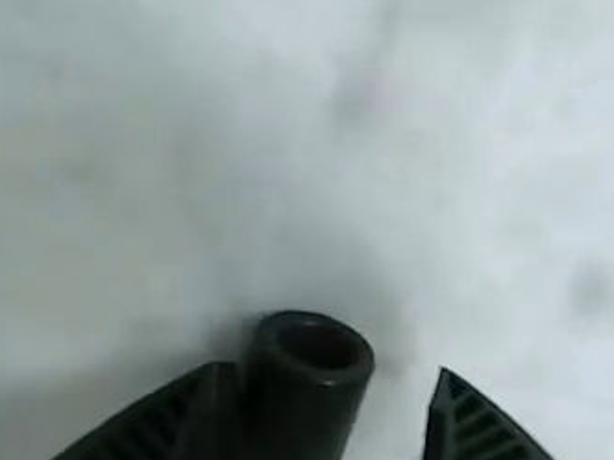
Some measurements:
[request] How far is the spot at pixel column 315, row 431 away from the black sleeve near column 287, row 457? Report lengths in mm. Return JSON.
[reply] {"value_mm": 6}
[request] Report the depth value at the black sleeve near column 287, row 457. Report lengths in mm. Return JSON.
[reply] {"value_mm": 119}
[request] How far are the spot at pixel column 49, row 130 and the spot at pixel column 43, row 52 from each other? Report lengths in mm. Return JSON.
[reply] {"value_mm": 10}
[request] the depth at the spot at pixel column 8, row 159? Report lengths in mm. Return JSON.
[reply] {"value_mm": 112}
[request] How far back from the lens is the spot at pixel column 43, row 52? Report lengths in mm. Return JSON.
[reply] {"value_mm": 106}
